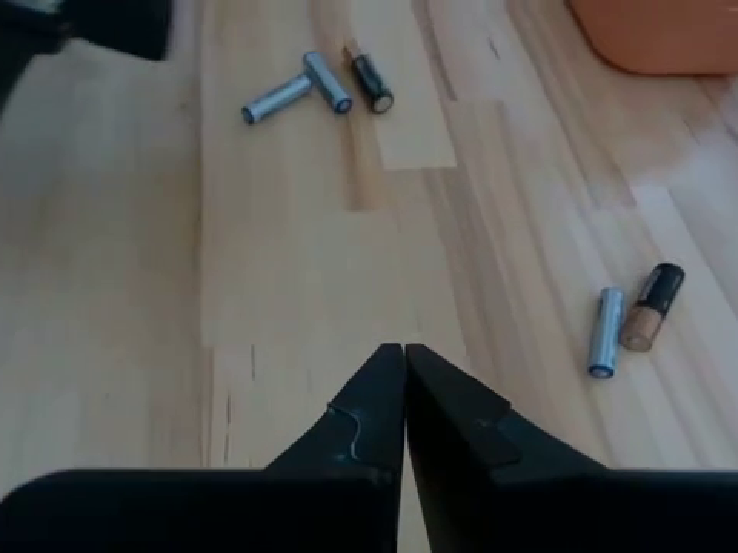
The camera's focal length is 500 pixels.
### Which has the lower depth value, the surface at (120, 103) or the surface at (200, 257)?
The surface at (200, 257)

### What is the distance between the camera and the surface at (56, 128)? A rough figure will do.
About 25 centimeters

### What's the depth to the surface at (199, 306)? A rough figure will do.
About 21 centimeters

### please estimate depth for the surface at (438, 403)
A rough figure will do.
About 8 centimeters

